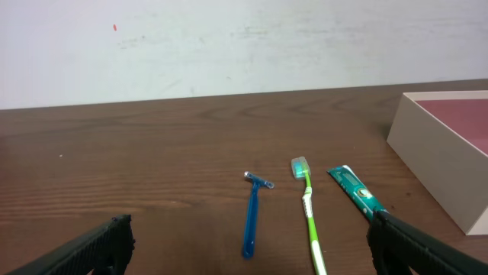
Query: Poking the teal toothpaste tube at pixel [367, 202] so it moves away from the image's vertical centre line: right or left side?
Result: left
Query: Nudging the teal toothpaste tube at pixel [367, 202] sideways with fingers on its left side in the camera's view: away from the gripper or toward the gripper?
Result: away from the gripper
